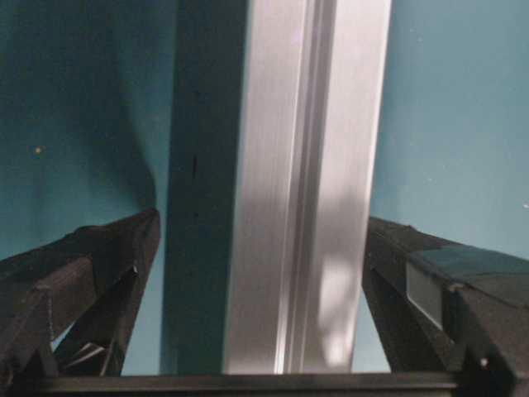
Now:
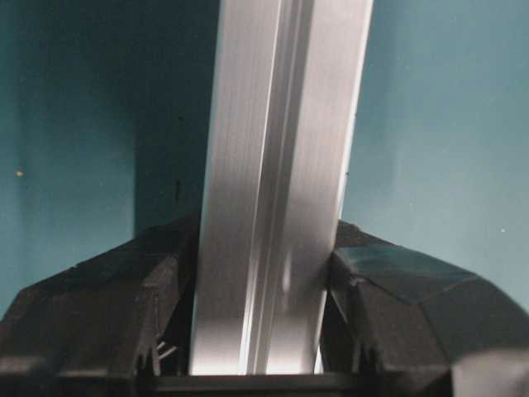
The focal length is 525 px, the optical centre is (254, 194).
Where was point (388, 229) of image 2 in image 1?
[409, 200]
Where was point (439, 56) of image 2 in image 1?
[446, 21]
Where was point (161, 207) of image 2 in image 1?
[177, 182]
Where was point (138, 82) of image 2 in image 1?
[151, 55]
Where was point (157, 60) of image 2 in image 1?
[169, 33]
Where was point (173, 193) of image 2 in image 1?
[189, 167]
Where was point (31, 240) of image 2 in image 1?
[46, 221]
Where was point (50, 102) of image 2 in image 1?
[65, 78]
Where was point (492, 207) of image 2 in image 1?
[512, 172]
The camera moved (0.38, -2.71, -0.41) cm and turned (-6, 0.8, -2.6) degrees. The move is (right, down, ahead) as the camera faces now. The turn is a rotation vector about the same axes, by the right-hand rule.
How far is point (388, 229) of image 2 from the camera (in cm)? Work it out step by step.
In image 1: (409, 200)
Lens distortion: small
Corrected for the turn = (409, 200) rotated by (6, -0.8, 2.6) degrees = (402, 152)
Shift in y = 152 - 229 = -77 px
Pixels from centre = 152 - 194 = -42 px
Depth = (focal length * move down - pixels from centre * move ahead) / shift = (525 * (-2.71) - (-42) * (-0.41)) / (-77) = (-1422.75 - 17.22) / (-77) = -1439.97 / (-77) = 18.7 cm
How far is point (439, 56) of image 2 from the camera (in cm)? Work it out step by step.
In image 1: (446, 21)
Lens distortion: small
Corrected for the turn = (446, 21) rotated by (6, -0.8, 2.6) degrees = (454, -32)
Shift in y = -32 - 56 = -88 px
Pixels from centre = -32 - 194 = -226 px
Depth = (focal length * move down - pixels from centre * move ahead) / shift = (525 * (-2.71) - (-226) * (-0.41)) / (-88) = (-1422.75 - 92.66) / (-88) = -1515.41 / (-88) = 17.2 cm
